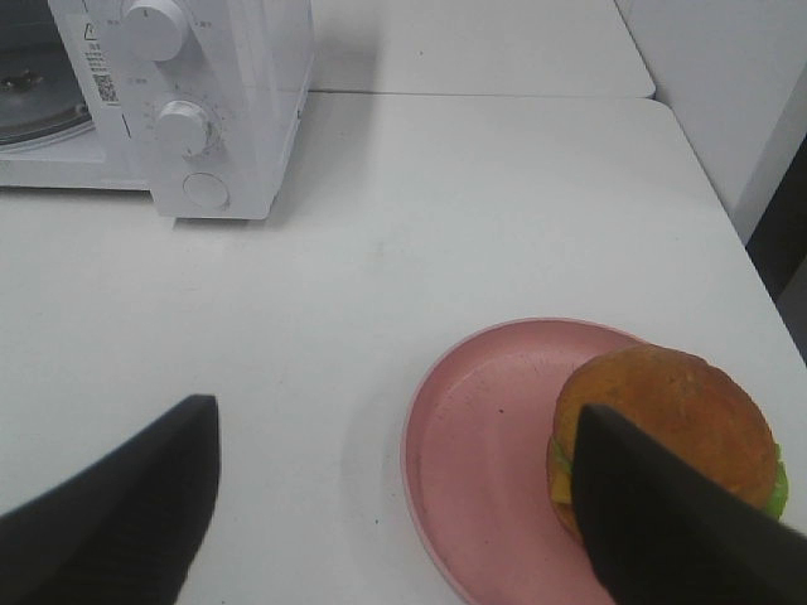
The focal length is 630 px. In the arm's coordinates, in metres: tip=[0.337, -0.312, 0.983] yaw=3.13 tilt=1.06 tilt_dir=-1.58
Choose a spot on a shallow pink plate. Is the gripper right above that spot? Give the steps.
Shallow pink plate: pixel (487, 468)
Going straight down, the gripper lands: below the image
Error right in the image ≈ 0.054 m
Error up in the image ≈ 0.096 m
Image right, in the arm's axes = (cos(yaw), sin(yaw)) = (cos(3.13), sin(3.13)) = (-1.000, 0.012)
Image up, in the arm's axes = (-sin(yaw), cos(yaw)) = (-0.012, -1.000)
Move = error right × image right + error up × image up = 0.054 × (-1.000, 0.012) + 0.096 × (-0.012, -1.000) = (-0.055, -0.095) m
Target = tip + move = (0.337, -0.312) + (-0.055, -0.095) = (0.282, -0.407) m
Distance to move = √((-0.055)² + (-0.095)²) = 0.110 m
Lined up (within 0.02 m)? 0.110 ≥ 0.02, so no
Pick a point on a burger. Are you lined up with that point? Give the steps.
Burger: pixel (670, 434)
Going straight down, the gripper lands: below the image
Error right in the image ≈ 0.125 m
Error up in the image ≈ 0.076 m
Image right, in the arm's axes = (cos(yaw), sin(yaw)) = (cos(3.13), sin(3.13)) = (-1.000, 0.012)
Image up, in the arm's axes = (-sin(yaw), cos(yaw)) = (-0.012, -1.000)
Move = error right × image right + error up × image up = 0.125 × (-1.000, 0.012) + 0.076 × (-0.012, -1.000) = (-0.126, -0.074) m
Target = tip + move = (0.337, -0.312) + (-0.126, -0.074) = (0.211, -0.386) m
Distance to move = √((-0.126)² + (-0.074)²) = 0.146 m
Lined up (within 0.02 m)? 0.146 ≥ 0.02, so no
